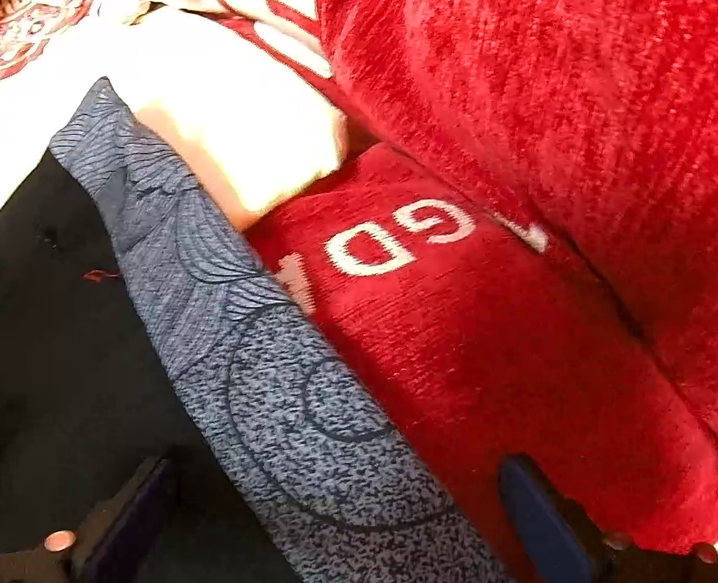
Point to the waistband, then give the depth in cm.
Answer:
[284,424], 10.2 cm

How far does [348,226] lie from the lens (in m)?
0.159

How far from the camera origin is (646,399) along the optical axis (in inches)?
4.33

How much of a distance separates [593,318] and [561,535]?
0.089 m

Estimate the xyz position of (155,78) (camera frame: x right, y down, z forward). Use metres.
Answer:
(-0.140, -0.161, 0.220)

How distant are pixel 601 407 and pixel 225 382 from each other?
126 mm

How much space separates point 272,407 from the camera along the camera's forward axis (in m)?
0.105

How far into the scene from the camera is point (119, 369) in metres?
0.117

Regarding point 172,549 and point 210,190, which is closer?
point 172,549

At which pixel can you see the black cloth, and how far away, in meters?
(53, 362), 0.116 meters

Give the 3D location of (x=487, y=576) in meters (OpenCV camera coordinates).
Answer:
(0.035, 0.073, 0.076)

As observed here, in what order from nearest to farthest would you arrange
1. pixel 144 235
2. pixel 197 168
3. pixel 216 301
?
pixel 216 301 → pixel 144 235 → pixel 197 168

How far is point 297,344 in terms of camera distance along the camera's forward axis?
113mm

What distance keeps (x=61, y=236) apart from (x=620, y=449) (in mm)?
257

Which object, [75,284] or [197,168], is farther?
[197,168]

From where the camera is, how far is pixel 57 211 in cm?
15.9

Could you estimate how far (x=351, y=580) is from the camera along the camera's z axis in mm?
79

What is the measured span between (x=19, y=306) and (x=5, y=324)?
0.011 m

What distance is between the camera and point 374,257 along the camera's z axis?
0.482ft
